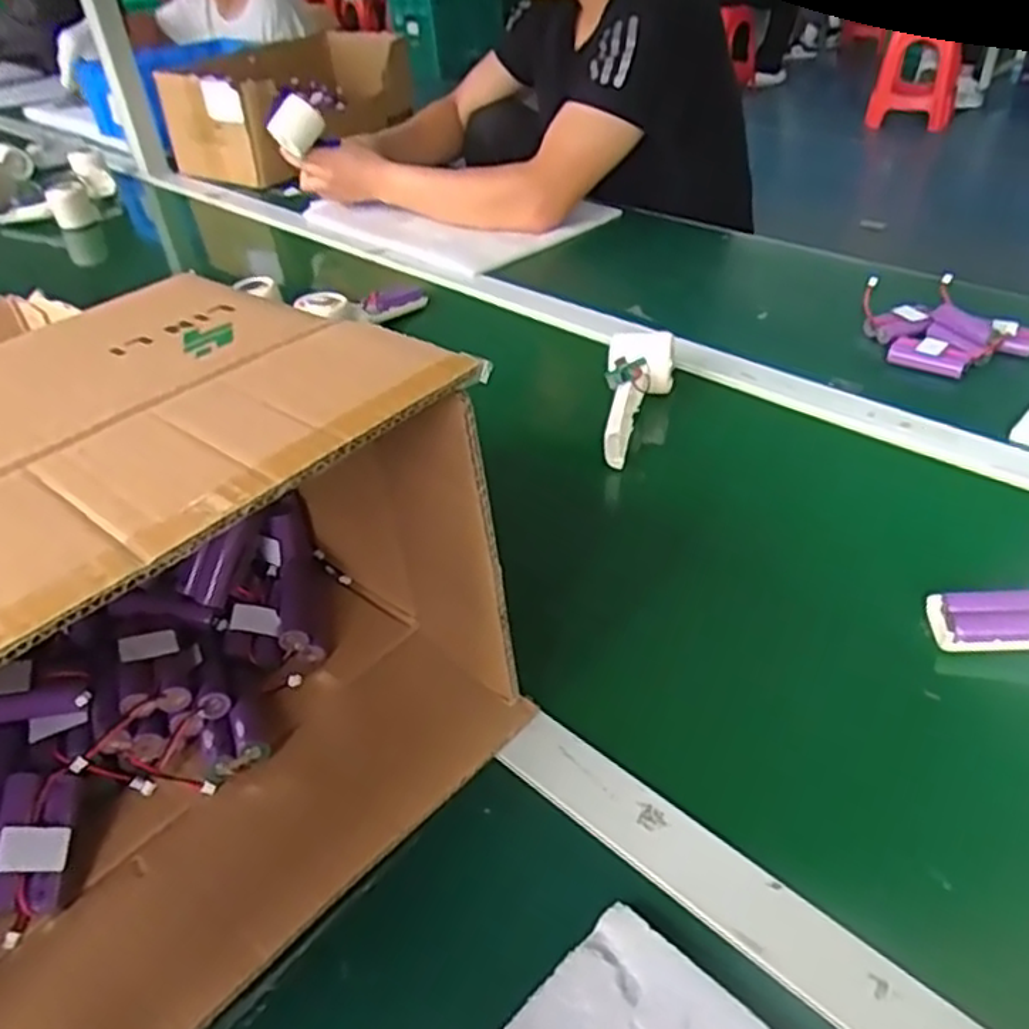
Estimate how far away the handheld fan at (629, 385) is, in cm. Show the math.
Edge pixels: (626, 332), (621, 471)
True size ≈ 12.3 cm
Apparent size = √((626 - 621)² + (471 - 332)²) = 139 px
Focal length ≈ 830 px
Distance = focal length × true size / apparent size = 830 × 12.3 / 139 = 73.4 cm
